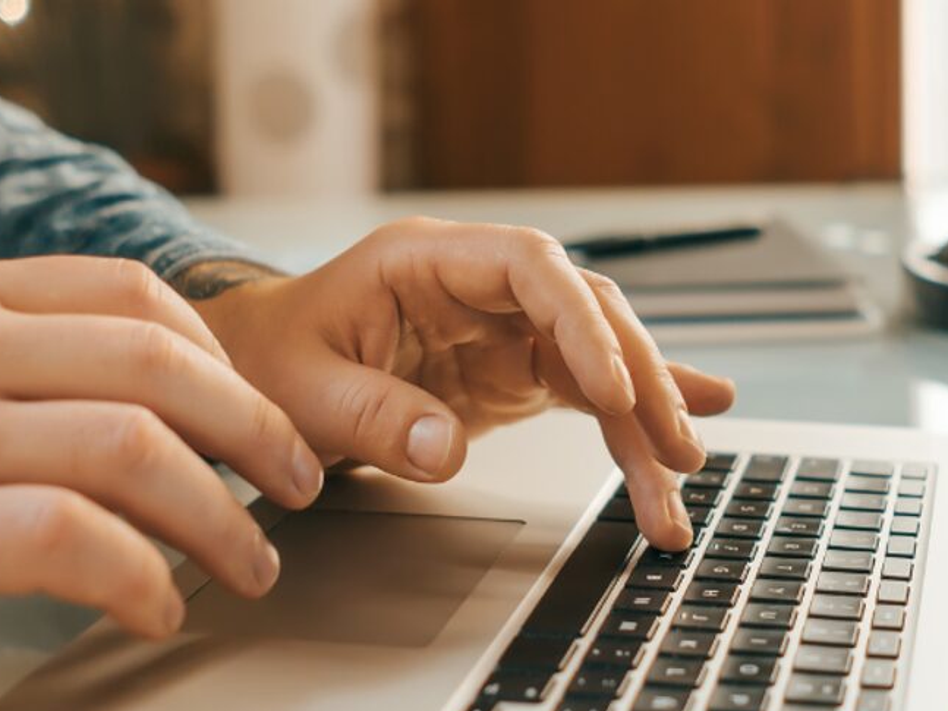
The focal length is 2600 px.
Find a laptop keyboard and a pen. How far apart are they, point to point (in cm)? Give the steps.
Laptop keyboard: at (714, 658), depth ≈ 78.2 cm
Pen: at (658, 242), depth ≈ 151.7 cm
Offset in the image plane ≈ 19.7 cm
Depth offset = 151.7 - 78.2 = 73.5 cm
Straight-line distance = √(offset in the image plane² + depth offset²) = √(19.7² + 73.5²) = 76.1 cm
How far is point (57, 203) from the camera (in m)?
1.187
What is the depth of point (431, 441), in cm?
86.1
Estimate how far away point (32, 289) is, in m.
0.777
